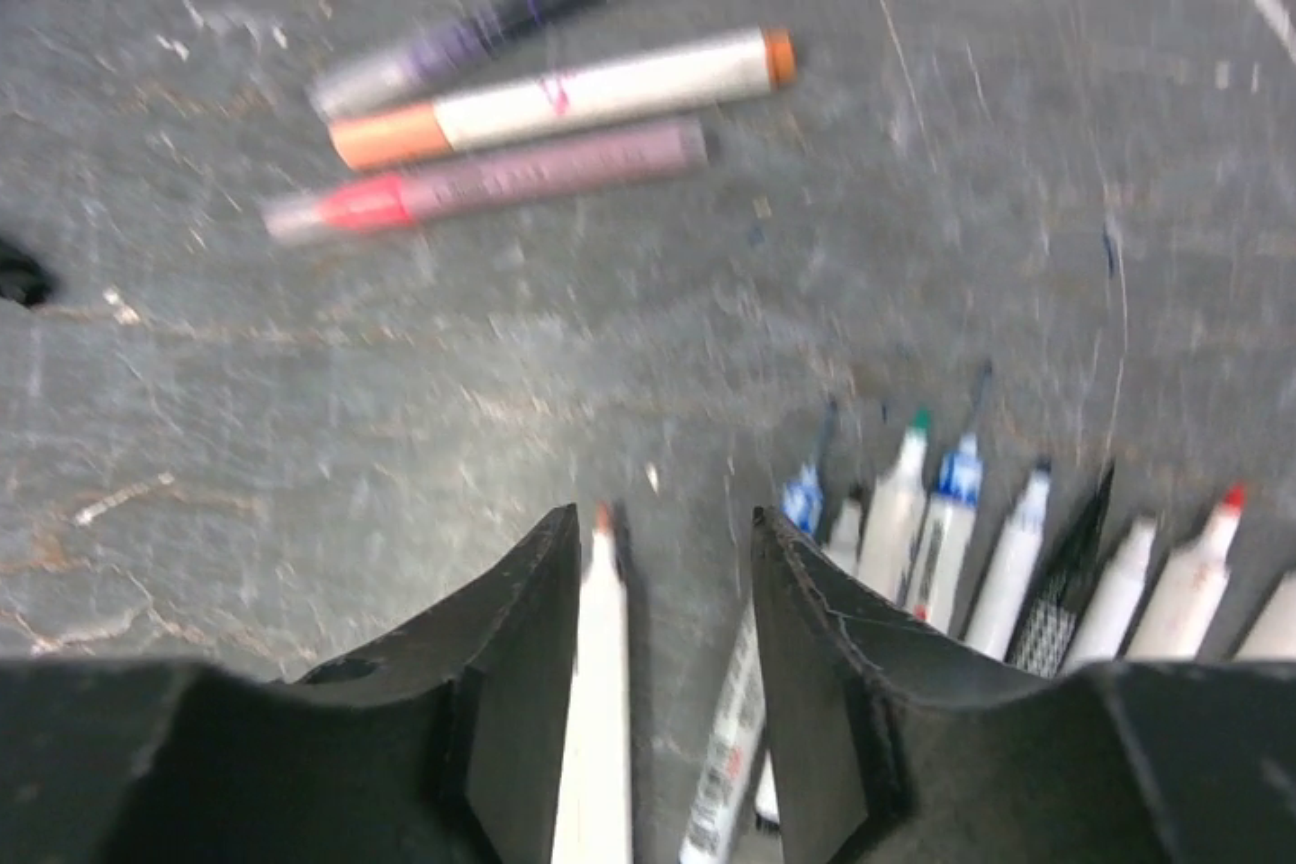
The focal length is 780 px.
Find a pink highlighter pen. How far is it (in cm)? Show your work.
Position in the image: (648, 152)
Endpoints: (266, 223), (705, 140)
Apparent span = sqrt((705 - 266)**2 + (223 - 140)**2) = 447 px
Real span ~ 12.4 cm
Distance from the camera = focal length * real span / apparent span = 780 * 12.4 / 447 = 21.6 cm
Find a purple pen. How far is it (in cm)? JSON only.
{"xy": [411, 67], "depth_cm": 20.9}
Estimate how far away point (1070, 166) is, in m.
0.191
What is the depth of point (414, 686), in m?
0.066
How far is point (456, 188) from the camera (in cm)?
20.3
